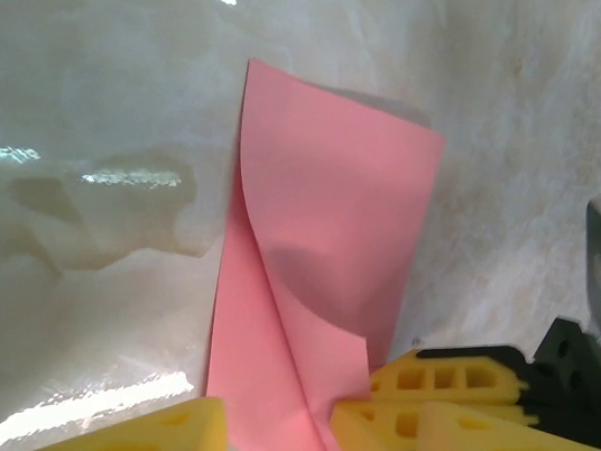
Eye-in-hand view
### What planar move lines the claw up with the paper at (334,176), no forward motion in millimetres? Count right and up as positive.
(4, 31)

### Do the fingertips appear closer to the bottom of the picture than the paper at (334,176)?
yes

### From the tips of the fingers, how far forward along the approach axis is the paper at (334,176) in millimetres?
77

